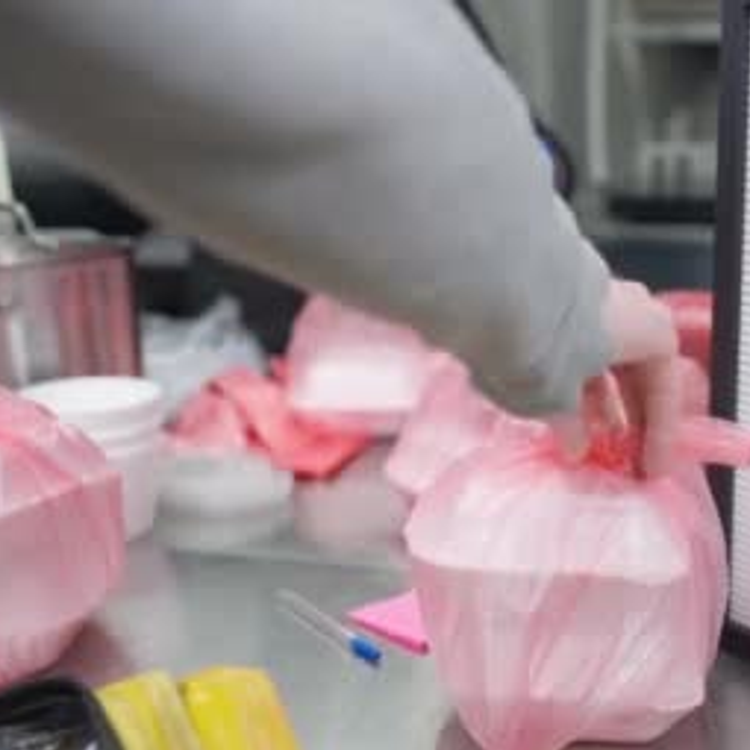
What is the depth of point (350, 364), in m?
1.344
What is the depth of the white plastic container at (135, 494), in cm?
112.1
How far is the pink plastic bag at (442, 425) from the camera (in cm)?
114.7
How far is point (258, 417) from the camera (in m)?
1.340
